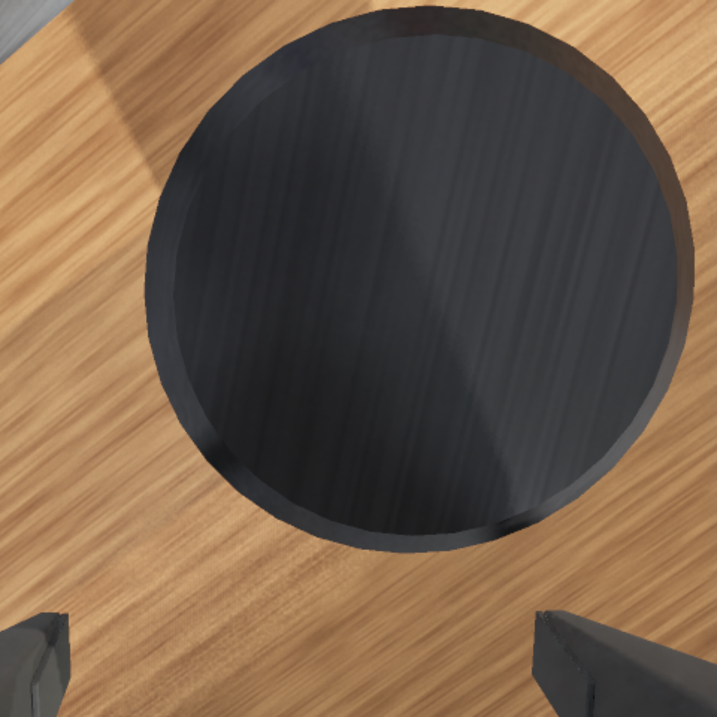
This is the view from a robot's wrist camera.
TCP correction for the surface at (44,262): left: 62 millimetres / up: 56 millimetres
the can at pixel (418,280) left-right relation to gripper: right
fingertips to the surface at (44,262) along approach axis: 96 millimetres
